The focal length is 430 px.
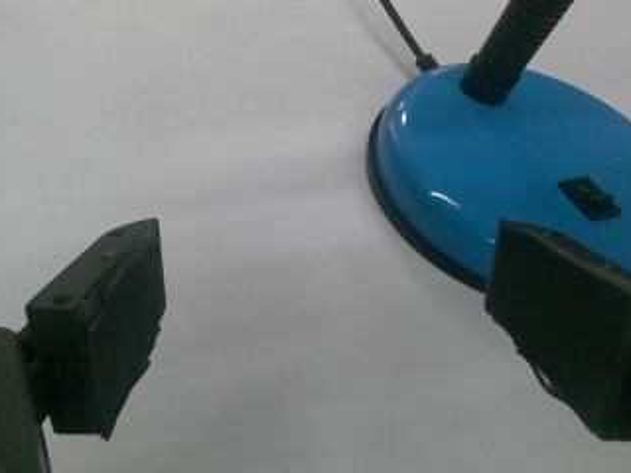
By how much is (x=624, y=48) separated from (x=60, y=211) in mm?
384

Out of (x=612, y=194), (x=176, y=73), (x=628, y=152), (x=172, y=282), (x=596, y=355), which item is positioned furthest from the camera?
(x=176, y=73)

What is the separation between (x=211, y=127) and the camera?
0.691ft

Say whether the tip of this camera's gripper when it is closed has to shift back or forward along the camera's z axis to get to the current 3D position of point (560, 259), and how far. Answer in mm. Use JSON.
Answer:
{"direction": "back", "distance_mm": 29}

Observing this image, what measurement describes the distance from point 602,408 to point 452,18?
0.31 metres

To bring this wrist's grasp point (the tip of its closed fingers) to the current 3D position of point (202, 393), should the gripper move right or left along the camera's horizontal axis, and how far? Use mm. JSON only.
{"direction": "left", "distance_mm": 38}

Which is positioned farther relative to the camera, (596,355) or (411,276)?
(411,276)

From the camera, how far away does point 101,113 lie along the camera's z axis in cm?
20.4

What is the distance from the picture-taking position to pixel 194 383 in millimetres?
137

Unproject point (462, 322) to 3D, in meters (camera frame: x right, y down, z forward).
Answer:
(0.055, 0.033, 0.167)

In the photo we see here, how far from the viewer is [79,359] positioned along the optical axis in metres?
0.06

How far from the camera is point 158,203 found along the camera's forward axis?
0.18 m

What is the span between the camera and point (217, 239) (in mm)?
171

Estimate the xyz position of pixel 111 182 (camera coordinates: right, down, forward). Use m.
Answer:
(-0.089, -0.024, 0.180)

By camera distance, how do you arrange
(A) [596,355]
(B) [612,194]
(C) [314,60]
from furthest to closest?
(C) [314,60] > (B) [612,194] > (A) [596,355]

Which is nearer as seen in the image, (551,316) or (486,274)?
(551,316)

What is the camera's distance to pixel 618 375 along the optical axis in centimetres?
7.1

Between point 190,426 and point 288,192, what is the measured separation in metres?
0.10

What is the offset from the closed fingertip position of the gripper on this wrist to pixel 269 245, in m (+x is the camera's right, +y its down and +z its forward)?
(-0.020, 0.002, 0.062)

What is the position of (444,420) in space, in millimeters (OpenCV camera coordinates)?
(42, 61, 144)

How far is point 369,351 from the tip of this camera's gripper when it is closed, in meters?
0.06

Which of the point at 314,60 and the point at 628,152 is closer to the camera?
the point at 628,152

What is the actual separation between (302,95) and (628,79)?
225 millimetres

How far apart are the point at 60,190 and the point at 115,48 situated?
111mm

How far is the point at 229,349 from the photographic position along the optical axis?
0.14 meters

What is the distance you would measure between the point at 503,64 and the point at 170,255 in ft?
0.55

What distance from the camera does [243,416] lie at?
0.438 ft
